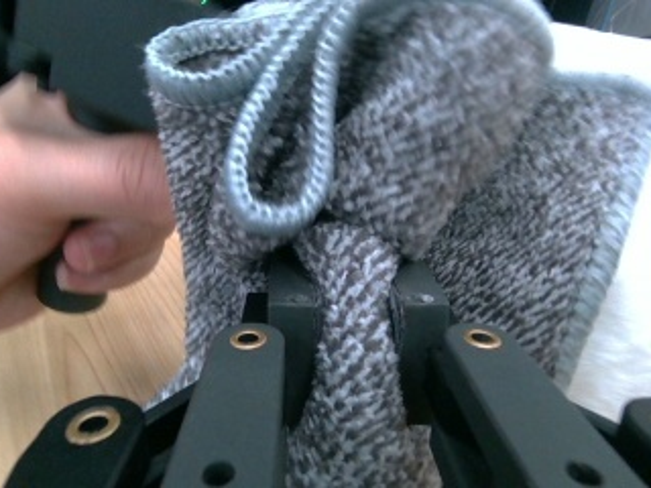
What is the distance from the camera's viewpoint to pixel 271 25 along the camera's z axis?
0.079 m

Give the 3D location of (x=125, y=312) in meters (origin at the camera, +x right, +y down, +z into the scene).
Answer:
(-0.113, 0.039, 0.243)

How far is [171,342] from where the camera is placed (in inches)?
8.90

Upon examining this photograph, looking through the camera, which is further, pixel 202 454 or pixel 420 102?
pixel 420 102

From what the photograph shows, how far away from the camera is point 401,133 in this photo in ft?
0.274

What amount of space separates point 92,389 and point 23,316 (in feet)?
0.222

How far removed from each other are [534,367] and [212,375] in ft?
0.152

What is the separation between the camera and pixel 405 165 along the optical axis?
0.086m

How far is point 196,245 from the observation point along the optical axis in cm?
8.9

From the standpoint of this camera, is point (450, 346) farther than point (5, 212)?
No

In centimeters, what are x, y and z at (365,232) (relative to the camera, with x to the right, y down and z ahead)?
(0.7, -0.2, 8.3)

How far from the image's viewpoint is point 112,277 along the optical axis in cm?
15.4

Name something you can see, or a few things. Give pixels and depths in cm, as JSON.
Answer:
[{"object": "grey knit garment", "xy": [442, 153], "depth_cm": 8.4}]

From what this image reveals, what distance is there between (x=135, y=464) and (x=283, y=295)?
34mm

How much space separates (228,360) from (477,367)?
0.036m

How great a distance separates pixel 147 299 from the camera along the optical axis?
0.815ft

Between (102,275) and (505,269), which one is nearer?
(505,269)

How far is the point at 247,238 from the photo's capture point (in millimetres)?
83
